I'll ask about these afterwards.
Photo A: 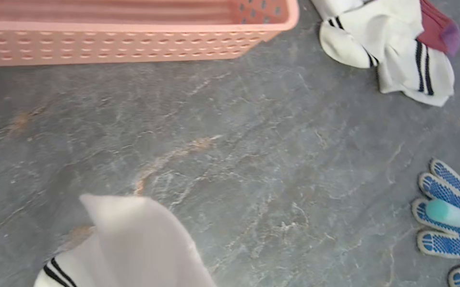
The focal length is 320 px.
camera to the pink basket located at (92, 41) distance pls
Roughly 23.1 centimetres
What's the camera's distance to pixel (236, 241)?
Roughly 32.6 centimetres
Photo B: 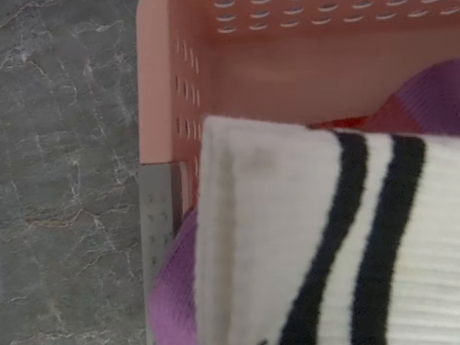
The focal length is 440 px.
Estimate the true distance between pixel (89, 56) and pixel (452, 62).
Roughly 17.7 centimetres
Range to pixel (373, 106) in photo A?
Roughly 45.7 centimetres
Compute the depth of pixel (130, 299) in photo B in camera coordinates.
Roughly 23.5 centimetres
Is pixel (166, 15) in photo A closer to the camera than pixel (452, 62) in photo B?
No
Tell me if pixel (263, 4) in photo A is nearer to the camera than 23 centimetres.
No
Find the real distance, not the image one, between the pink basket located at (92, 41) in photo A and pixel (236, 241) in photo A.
Roughly 21.8 centimetres
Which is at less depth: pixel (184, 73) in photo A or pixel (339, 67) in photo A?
Pixel (184, 73) in photo A
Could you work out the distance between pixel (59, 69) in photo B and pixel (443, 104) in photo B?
Roughly 19.0 centimetres
